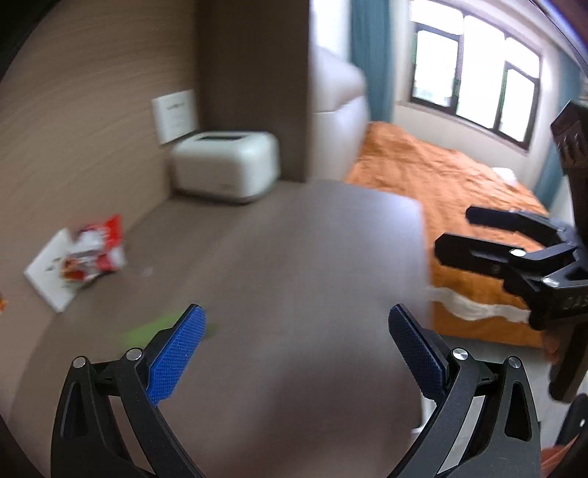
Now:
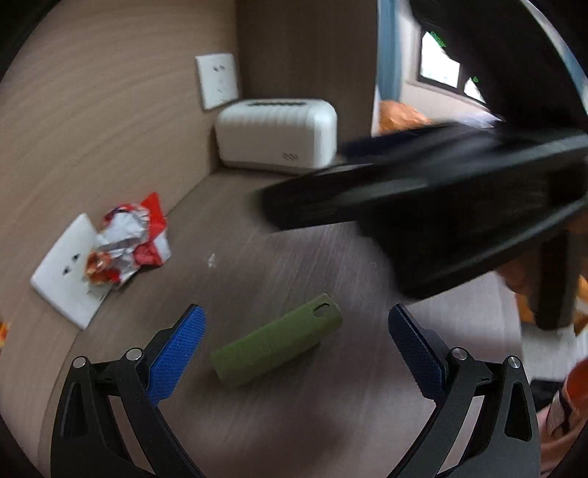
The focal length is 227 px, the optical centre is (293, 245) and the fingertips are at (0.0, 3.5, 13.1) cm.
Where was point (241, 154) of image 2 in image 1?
[189, 183]
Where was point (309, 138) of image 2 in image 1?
[238, 170]
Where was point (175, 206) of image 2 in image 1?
[135, 226]
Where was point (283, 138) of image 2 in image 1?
[219, 170]
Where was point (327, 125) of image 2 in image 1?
[256, 158]
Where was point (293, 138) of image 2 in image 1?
[226, 171]
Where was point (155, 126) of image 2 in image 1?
[117, 162]
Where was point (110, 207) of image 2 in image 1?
[82, 225]
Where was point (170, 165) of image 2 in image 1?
[130, 192]
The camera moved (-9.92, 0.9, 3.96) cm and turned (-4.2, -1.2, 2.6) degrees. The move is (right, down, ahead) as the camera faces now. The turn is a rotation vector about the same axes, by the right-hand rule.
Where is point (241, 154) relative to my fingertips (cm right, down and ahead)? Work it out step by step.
Match in image 1: (189, 183)
Lens distortion: too large to triangulate
Depth by eye ≈ 30.9 cm
Right of the camera ≈ -7.7 cm
Down from the camera ≈ -13.4 cm
From the fingertips = (right, down, depth) - fingertips = (-7.7, -13.4, 30.9) - (0.0, 3.5, 13.1) = (-7.7, -16.9, 17.8) cm
Between the fingers? no
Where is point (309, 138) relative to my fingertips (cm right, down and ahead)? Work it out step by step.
Match in image 1: (238, 170)
Lens distortion: too large to triangulate
Depth by eye ≈ 26.1 cm
Right of the camera ≈ 2.0 cm
Down from the camera ≈ -13.5 cm
From the fingertips = (right, down, depth) - fingertips = (2.0, -13.5, 26.1) - (0.0, 3.5, 13.1) = (2.0, -17.0, 13.0) cm
Between the fingers? no
